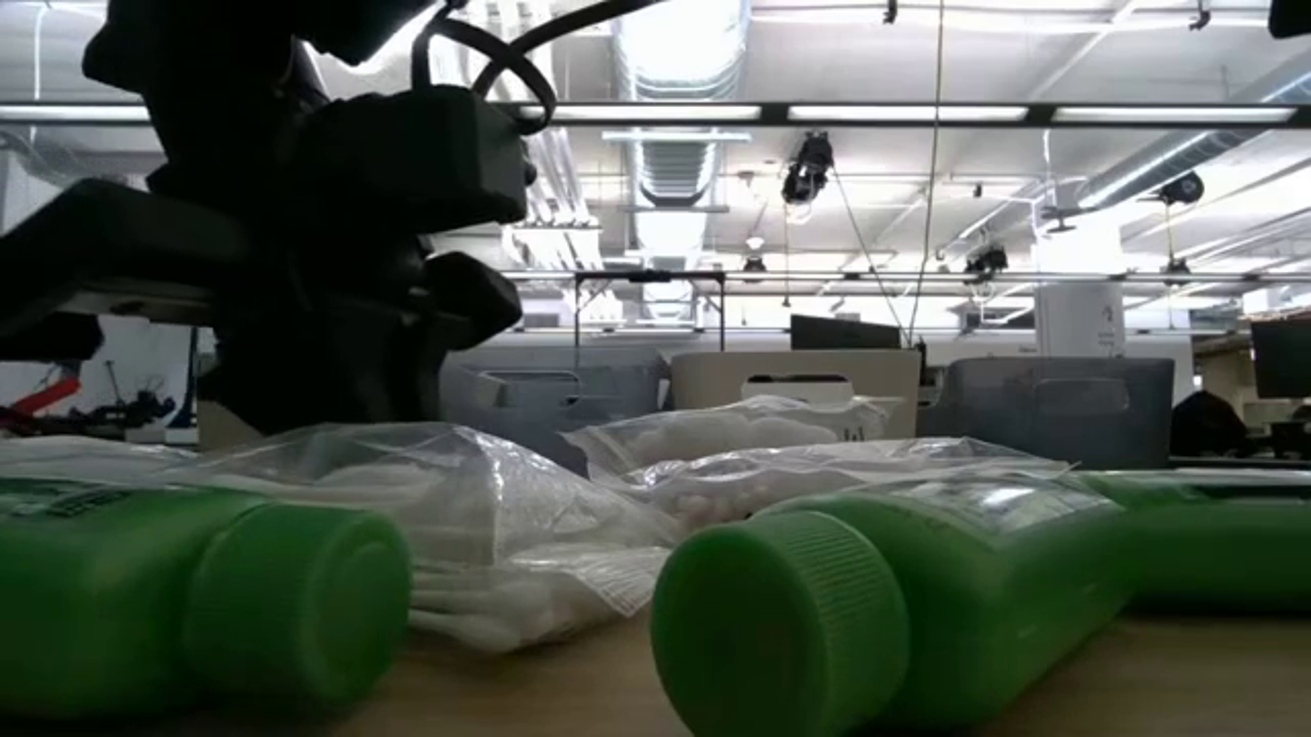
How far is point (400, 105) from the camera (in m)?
0.20
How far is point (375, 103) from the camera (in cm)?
19.8
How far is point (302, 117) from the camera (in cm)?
21.2
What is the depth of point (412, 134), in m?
0.20
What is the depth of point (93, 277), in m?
0.14
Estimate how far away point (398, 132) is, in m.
0.20
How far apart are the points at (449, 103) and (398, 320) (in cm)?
8.3
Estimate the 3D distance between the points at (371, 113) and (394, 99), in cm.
0.8
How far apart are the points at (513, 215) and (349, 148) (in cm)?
5.6
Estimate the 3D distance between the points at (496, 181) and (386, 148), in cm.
3.3
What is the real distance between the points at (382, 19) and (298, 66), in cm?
3.7
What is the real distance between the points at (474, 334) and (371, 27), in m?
0.13
